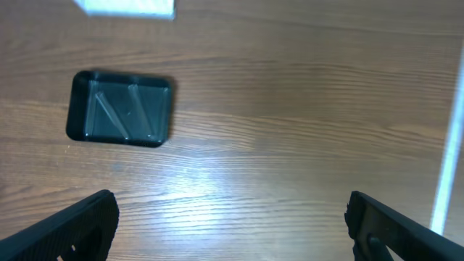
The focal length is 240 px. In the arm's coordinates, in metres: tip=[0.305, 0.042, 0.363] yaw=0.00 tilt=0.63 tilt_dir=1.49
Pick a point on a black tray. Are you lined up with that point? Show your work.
Black tray: at (119, 104)
Going straight down, the gripper lands at: (220, 173)
Error right in the image ≈ -0.203 m
Error up in the image ≈ 0.131 m
Image right, in the arm's axes = (cos(yaw), sin(yaw)) = (cos(0.00), sin(0.00)) = (1.000, 0.000)
Image up, in the arm's axes = (-sin(yaw), cos(yaw)) = (0.000, 1.000)
Move = error right · image right + error up · image up = -0.203 · (1.000, 0.000) + 0.131 · (0.000, 1.000) = (-0.203, 0.131) m
New position = tip + move = (0.305, 0.042) + (-0.203, 0.131) = (0.102, 0.173) m
Length of the move = √((-0.203)² + 0.131²) = 0.242 m
Lined up (within 0.02 m)? 0.242 ≥ 0.02, so no
